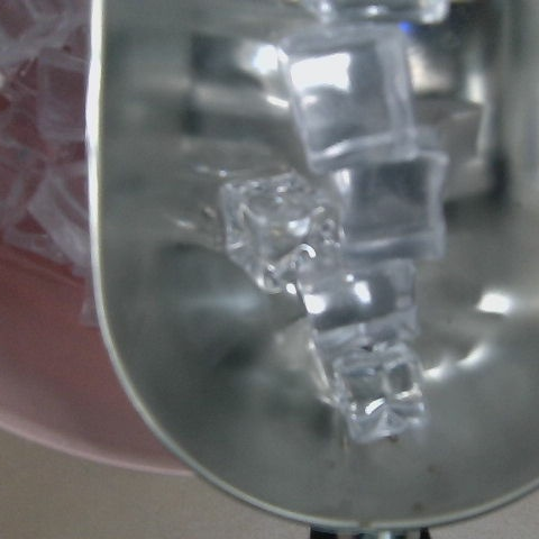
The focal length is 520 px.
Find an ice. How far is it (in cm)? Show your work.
Location: (347, 79)
Edge pixels: (341, 26), (355, 164)
Apparent size = √((355 - 341)² + (164 - 26)²) = 139 px
Physical size ≈ 2.5 cm
Distance = focal length × physical size / apparent size = 520 × 2.5 / 139 = 9.4 cm
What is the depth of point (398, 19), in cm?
9.7
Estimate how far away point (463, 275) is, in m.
0.103
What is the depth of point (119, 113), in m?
0.088
